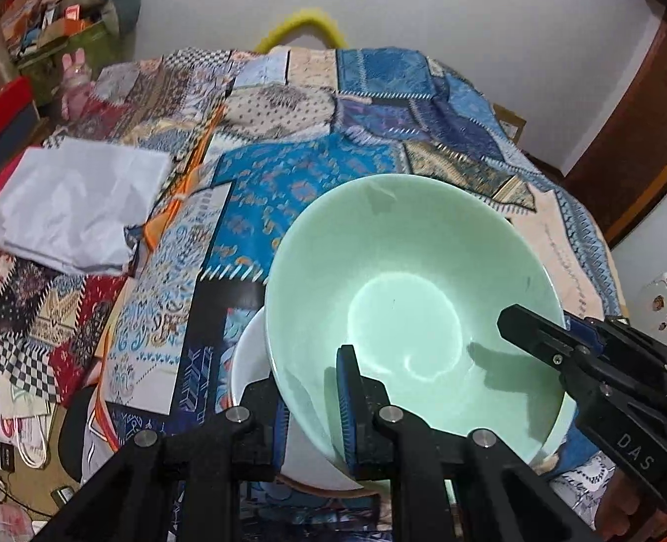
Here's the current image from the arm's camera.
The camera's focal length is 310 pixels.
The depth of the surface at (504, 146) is 60.8 centimeters.
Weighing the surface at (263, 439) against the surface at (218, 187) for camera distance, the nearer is the surface at (263, 439).
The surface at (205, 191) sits 33.1 centimeters from the camera.
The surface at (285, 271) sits 10.6 centimeters from the camera.
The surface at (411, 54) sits 66.3 centimeters from the camera.
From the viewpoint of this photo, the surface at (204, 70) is 68.5 centimeters away.
